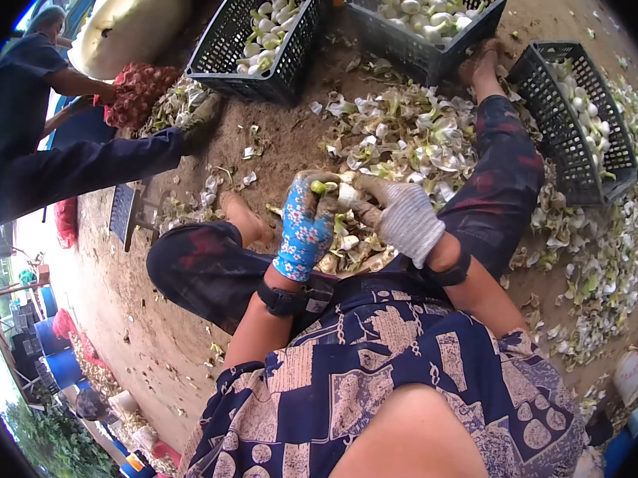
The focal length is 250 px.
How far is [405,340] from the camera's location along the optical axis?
25.1 cm

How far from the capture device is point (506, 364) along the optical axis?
0.17 m

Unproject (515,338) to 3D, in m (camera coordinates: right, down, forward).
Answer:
(0.254, 0.128, 0.220)

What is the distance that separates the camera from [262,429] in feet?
0.53

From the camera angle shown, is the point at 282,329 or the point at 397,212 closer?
the point at 397,212

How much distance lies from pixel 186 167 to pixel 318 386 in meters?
0.90

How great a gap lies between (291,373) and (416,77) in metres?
0.74

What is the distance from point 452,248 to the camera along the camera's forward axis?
263 mm

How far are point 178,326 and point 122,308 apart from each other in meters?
0.61

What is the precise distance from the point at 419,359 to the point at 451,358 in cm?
3.3

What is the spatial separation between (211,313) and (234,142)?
612 mm

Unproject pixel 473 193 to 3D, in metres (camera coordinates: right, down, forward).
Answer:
(0.282, -0.083, 0.379)

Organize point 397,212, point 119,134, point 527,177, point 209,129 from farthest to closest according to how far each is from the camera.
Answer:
1. point 119,134
2. point 209,129
3. point 527,177
4. point 397,212

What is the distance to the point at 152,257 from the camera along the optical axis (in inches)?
12.65

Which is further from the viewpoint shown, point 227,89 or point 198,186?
point 198,186

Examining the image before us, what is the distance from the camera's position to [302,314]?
0.34 metres

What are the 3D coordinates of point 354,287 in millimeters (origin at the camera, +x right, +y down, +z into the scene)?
(51, 69, 346)

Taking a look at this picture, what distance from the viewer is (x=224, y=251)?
38.3 cm

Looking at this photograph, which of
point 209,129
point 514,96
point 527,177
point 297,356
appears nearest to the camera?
point 297,356

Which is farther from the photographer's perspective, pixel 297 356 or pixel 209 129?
pixel 209 129

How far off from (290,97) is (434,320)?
0.67m

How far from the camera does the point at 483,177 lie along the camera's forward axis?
366 millimetres

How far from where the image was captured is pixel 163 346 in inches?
40.62
